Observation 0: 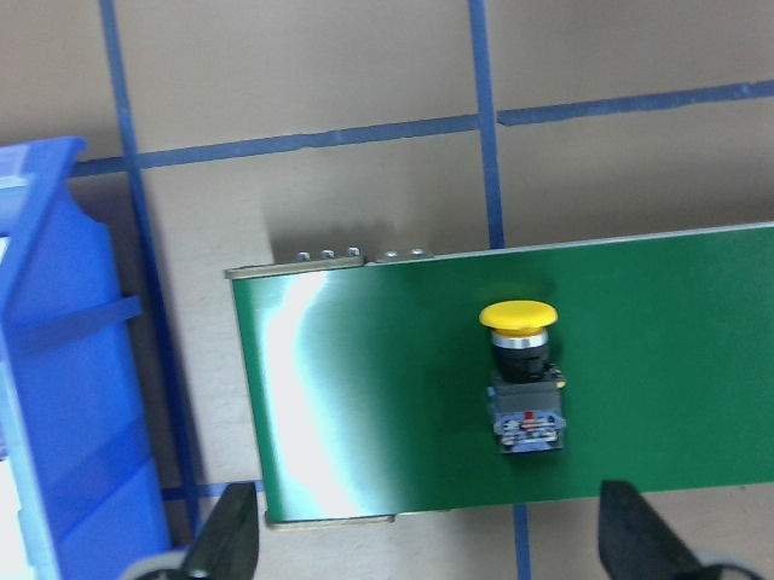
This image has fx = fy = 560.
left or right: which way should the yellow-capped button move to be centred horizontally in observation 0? left
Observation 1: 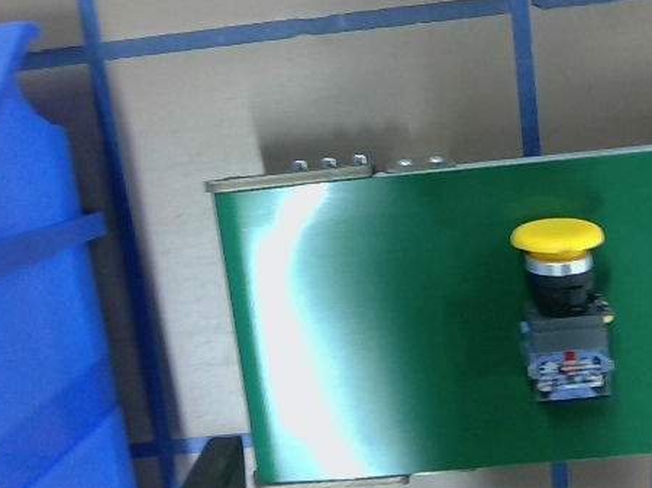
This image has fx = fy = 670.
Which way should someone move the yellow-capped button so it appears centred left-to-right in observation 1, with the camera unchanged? left
